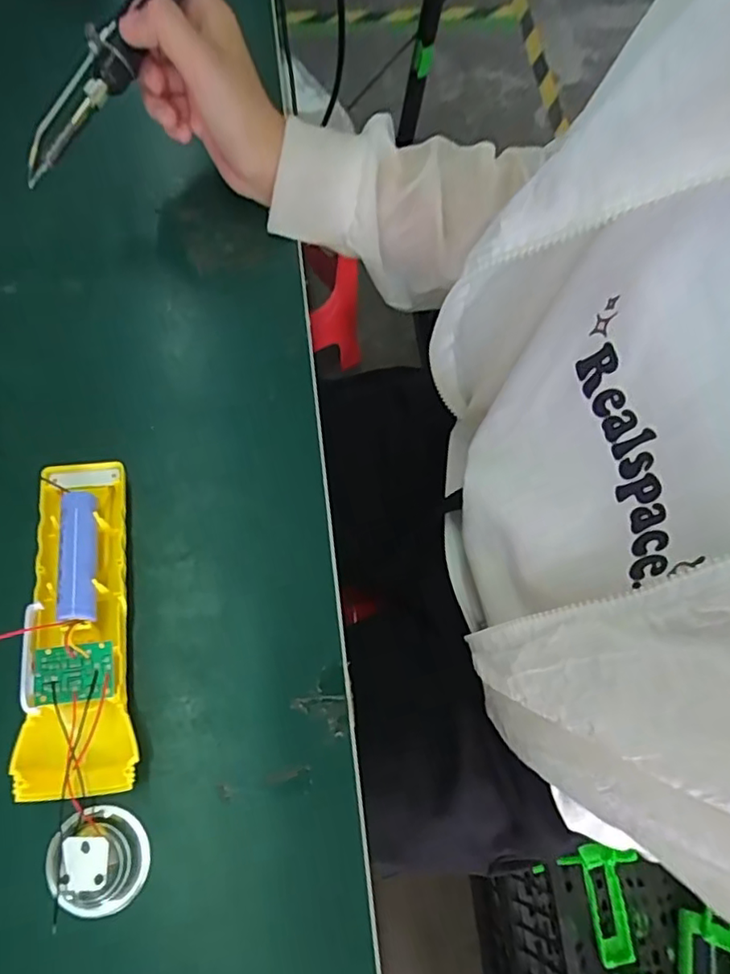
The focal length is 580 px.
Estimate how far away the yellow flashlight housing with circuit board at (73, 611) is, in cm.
27.8
